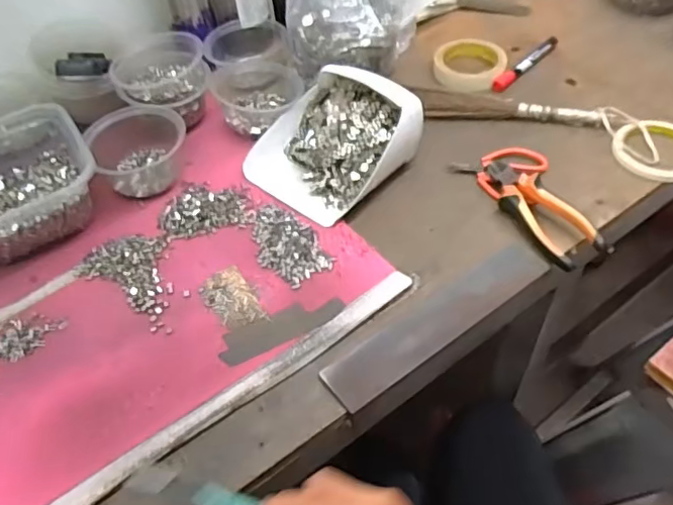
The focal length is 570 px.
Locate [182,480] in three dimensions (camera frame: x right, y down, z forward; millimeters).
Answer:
(-119, 177, 439)

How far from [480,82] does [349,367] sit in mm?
444

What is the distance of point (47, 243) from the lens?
24.08 inches

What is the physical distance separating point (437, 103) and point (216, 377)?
42.5 centimetres

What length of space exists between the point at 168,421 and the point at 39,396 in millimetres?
115

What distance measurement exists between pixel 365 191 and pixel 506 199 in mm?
150

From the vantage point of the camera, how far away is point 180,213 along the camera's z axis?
0.62 metres

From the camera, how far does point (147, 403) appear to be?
49.4cm

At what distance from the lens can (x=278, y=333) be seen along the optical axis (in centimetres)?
52.4

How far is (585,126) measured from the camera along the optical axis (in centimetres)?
68.7

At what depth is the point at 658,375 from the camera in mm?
529

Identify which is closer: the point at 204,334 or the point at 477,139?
the point at 204,334

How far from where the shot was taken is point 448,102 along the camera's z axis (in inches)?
27.73

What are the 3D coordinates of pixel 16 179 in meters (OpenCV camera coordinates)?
(-0.369, -0.085, 0.653)

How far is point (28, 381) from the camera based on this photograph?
20.04 inches

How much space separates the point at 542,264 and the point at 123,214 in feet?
1.49

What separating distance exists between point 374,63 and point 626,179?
13.04 inches

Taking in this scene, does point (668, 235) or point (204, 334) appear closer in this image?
point (204, 334)

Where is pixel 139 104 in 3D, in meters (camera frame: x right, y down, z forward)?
(-0.232, -0.175, 0.669)

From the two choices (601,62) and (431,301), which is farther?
(601,62)

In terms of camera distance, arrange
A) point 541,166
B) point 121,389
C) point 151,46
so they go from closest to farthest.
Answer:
1. point 121,389
2. point 541,166
3. point 151,46

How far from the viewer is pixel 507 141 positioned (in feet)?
2.27

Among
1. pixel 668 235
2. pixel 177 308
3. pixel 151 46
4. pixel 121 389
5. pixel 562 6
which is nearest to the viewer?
pixel 121 389
